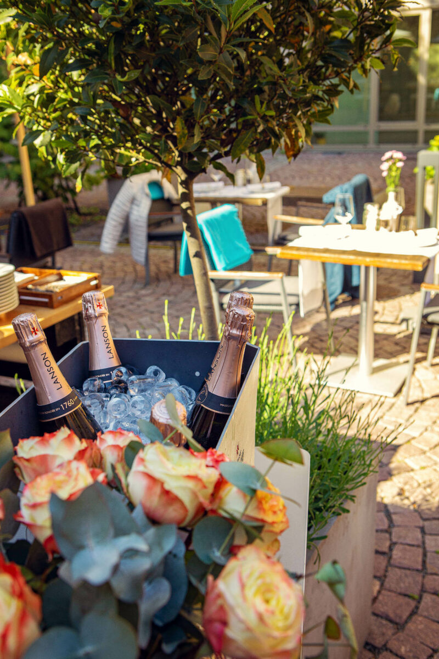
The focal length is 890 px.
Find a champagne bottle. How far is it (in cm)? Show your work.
Pixel: (221, 380)
Endpoints: (202, 445), (245, 307)
Size in pixels = √((245 - 202)² + (445 - 307)²) = 145 px
Physical size ≈ 20.2 cm
Depth = focal length · physical size / size in pixels = 890 · 20.2 / 145 = 124.0 cm
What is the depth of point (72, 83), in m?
1.57
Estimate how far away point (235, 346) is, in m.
1.23
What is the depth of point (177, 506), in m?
0.98
